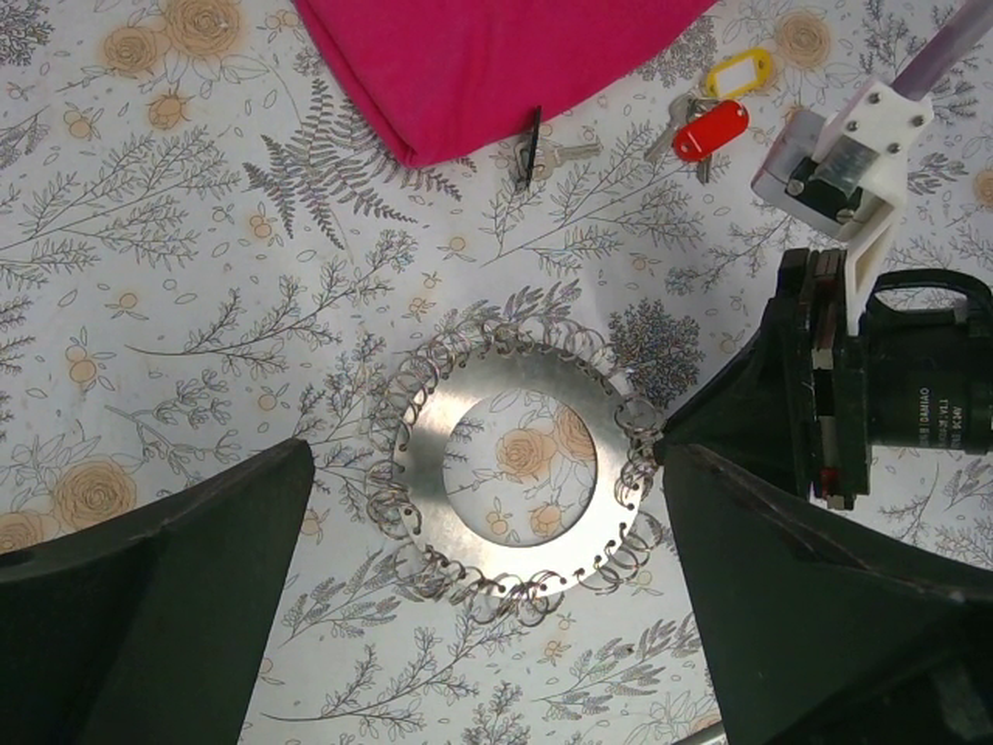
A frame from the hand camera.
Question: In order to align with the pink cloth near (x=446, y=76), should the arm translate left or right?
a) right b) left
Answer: b

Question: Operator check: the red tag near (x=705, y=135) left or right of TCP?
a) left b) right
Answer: b

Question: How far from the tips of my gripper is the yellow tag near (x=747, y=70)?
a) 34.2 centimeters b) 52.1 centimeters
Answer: a

